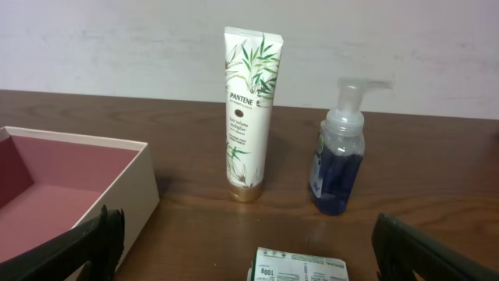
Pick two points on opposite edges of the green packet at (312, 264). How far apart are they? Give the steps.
Physical span ~ 8.7 cm
Edges: (253, 264), (345, 264)
Apparent span = 345 - 253 = 92 px
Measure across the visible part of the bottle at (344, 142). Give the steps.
Physical span ~ 5.2 cm
Edges: (320, 133), (363, 150)
Apparent span = sqrt((363 - 320)**2 + (150 - 133)**2) = 46 px
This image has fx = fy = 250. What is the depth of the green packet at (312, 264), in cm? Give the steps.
Distance = focal length * physical span / apparent span = 250 * 8.7 / 92 = 23.6 cm
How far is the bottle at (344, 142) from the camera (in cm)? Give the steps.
Distance = focal length * physical span / apparent span = 250 * 5.2 / 46 = 28.3 cm
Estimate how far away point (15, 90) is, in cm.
63.8
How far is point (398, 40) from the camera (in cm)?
51.6
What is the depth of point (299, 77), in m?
0.574
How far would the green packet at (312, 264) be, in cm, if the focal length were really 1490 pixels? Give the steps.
Distance = focal length * physical span / apparent span = 1490 * 8.7 / 92 = 140.9 cm
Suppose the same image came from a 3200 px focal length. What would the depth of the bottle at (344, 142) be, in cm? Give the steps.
Distance = focal length * physical span / apparent span = 3200 * 5.2 / 46 = 361.7 cm
